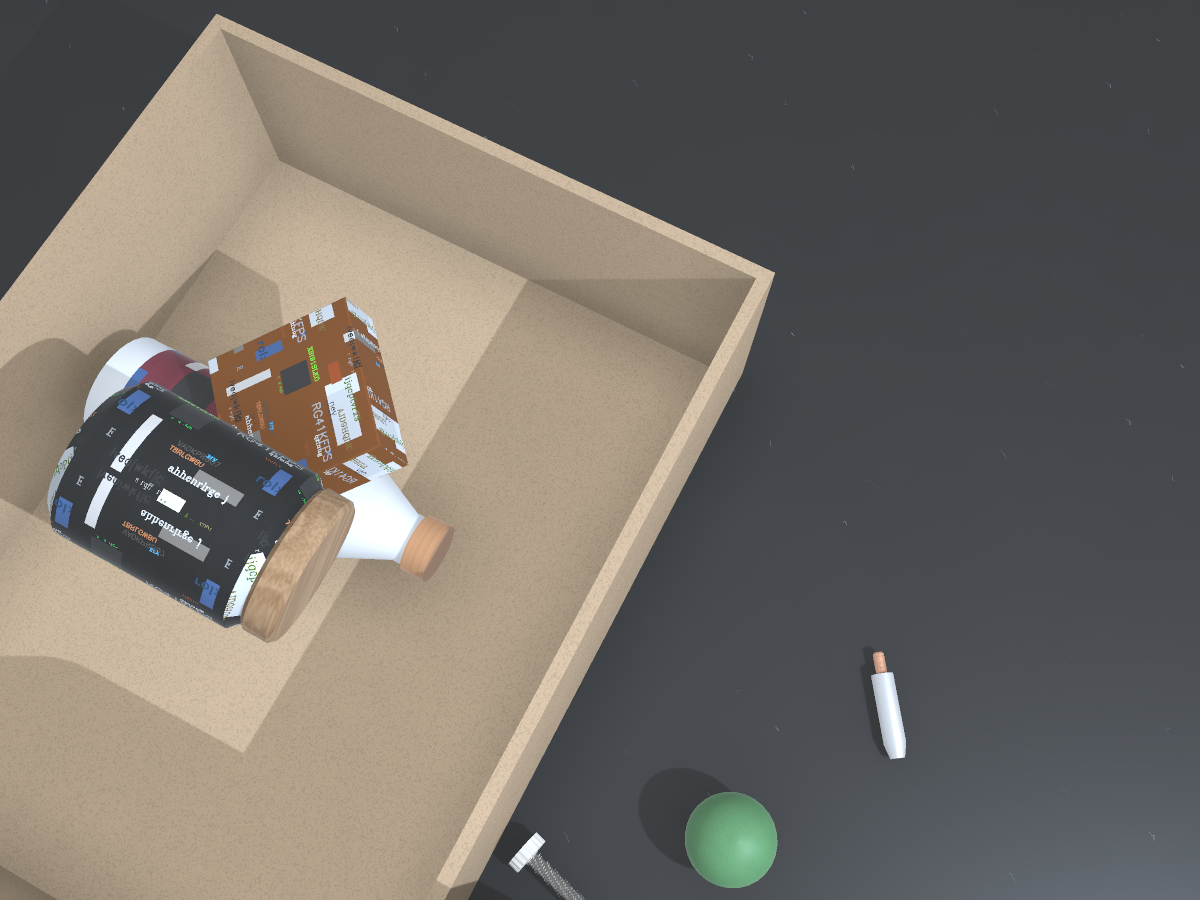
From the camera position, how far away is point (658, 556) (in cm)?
62.2

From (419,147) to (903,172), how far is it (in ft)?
0.940

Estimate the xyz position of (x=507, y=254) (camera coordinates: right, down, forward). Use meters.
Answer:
(-0.050, -0.106, 0.651)

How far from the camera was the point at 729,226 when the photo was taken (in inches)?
26.91

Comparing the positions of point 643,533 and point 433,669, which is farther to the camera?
point 433,669

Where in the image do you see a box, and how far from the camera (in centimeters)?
(315, 396), 54.4 centimeters

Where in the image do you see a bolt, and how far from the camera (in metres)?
(542, 867), 0.561 metres

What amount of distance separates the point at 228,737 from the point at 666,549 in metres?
0.238

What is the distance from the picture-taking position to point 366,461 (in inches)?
21.01

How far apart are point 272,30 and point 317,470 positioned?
33.3cm

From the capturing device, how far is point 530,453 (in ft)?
2.086

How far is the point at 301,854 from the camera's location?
57.1 centimetres

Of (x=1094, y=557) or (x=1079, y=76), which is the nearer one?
(x=1094, y=557)

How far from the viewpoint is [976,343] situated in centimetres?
66.2

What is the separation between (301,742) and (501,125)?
0.365 metres

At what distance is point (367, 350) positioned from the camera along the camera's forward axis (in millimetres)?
557

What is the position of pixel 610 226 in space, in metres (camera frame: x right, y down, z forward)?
(0.005, -0.105, 0.564)

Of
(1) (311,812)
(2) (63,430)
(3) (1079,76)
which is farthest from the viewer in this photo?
(3) (1079,76)

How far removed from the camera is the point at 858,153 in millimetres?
700
